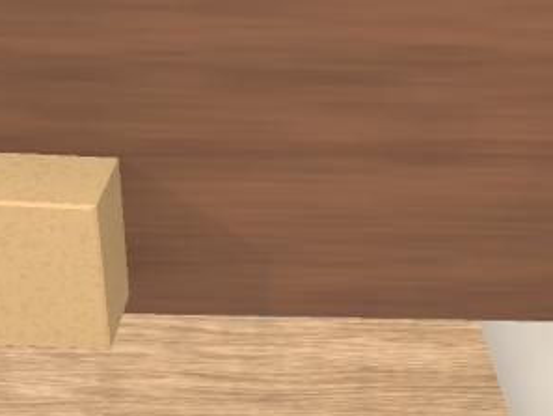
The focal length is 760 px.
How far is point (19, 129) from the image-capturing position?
185 millimetres

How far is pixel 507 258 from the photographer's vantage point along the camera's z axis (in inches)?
7.84

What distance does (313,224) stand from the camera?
19.6 centimetres

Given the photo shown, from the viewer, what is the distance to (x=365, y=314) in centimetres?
20.9

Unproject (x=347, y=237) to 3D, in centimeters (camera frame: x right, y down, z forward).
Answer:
(1.9, 0.8, 19.7)

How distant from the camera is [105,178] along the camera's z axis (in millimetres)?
177

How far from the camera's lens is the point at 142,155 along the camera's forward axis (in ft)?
0.614

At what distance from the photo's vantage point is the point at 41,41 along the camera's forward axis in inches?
6.85

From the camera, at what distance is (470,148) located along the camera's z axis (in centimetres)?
18.4

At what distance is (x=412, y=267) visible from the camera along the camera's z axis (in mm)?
201
